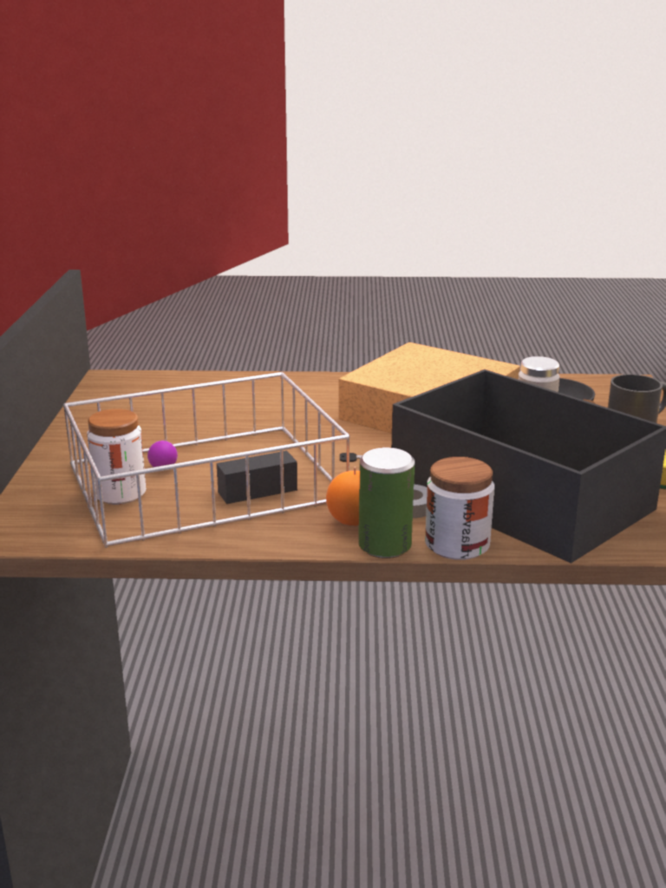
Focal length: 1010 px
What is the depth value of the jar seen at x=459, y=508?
~1.19 metres
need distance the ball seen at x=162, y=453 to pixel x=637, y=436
~0.65 metres
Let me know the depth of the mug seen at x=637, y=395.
~1.52 metres
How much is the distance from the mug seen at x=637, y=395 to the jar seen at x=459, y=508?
~0.48 metres
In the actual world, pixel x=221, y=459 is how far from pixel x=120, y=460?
~0.15 metres
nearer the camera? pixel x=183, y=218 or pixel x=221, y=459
pixel x=221, y=459
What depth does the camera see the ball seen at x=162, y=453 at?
~1.43 metres
